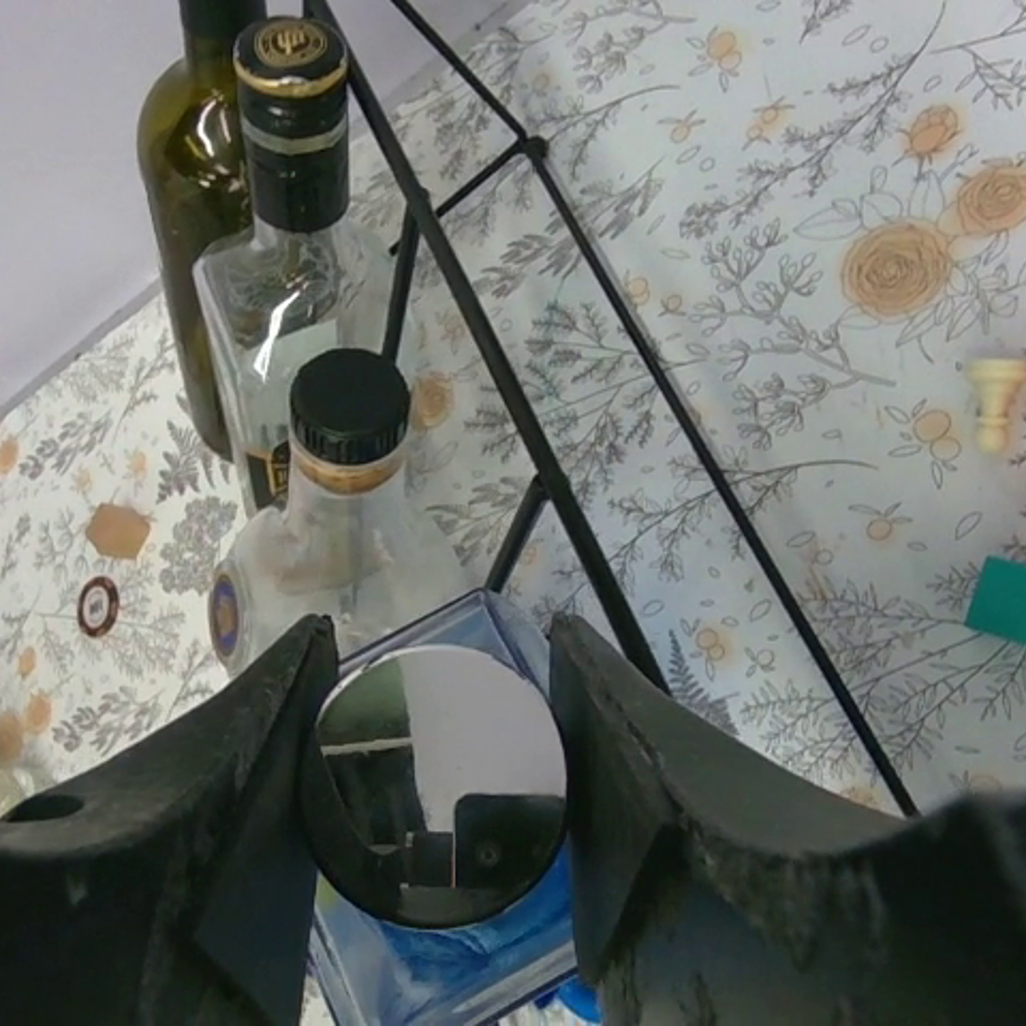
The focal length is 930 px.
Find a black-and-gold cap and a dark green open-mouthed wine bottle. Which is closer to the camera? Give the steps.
Black-and-gold cap: at (289, 48), depth ≈ 22.8 cm
Dark green open-mouthed wine bottle: at (189, 129), depth ≈ 32.1 cm
Compare the depths: 22.8 < 32.1
Closer to the camera: black-and-gold cap
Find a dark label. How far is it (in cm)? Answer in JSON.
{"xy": [266, 460], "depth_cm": 32.8}
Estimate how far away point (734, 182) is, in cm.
40.1
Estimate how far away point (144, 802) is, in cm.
7.6
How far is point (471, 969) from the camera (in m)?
0.137
